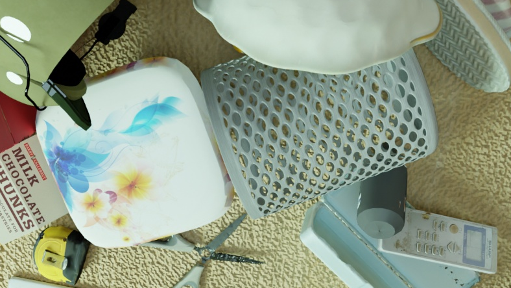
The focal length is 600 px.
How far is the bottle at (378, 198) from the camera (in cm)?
61.0
